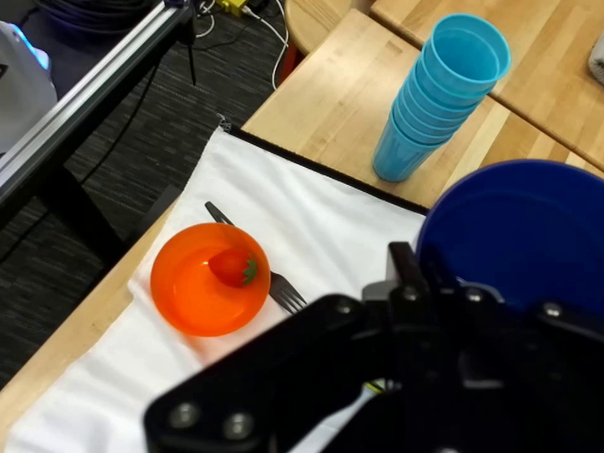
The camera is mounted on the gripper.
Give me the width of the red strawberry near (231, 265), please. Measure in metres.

It's about 0.044m across.

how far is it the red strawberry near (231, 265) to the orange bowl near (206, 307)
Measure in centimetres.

It's about 5.5cm.

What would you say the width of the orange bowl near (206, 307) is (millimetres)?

Somewhere near 119mm.

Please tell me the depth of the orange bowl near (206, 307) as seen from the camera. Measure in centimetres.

49.7cm from the camera.

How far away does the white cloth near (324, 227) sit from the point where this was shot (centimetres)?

Depth: 56.3cm.

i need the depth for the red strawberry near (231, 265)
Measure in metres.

The camera is 0.490m from the red strawberry near (231, 265).

